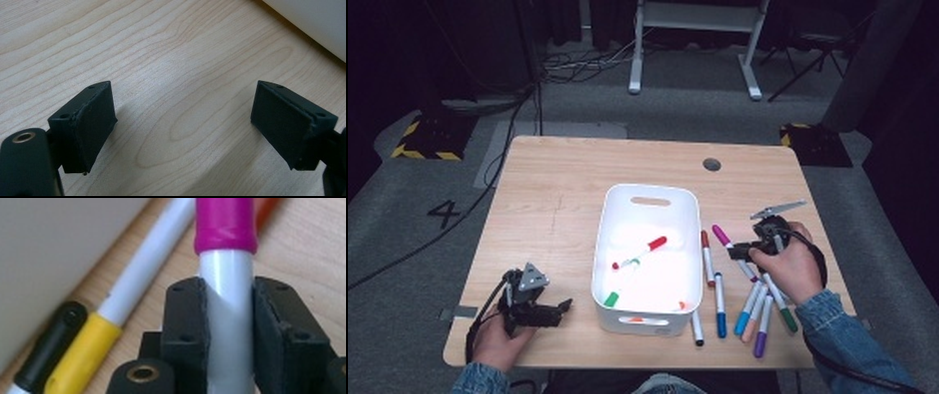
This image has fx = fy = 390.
Tell me how far into the scene the spot at 340,270 sits, measured from the camera.
roughly 17.8 cm
Does the spot at 91,284 lie beyond 10 cm of the camera?
yes
Compute the depth of the spot at 74,261 in camera coordinates.
roughly 17.9 cm
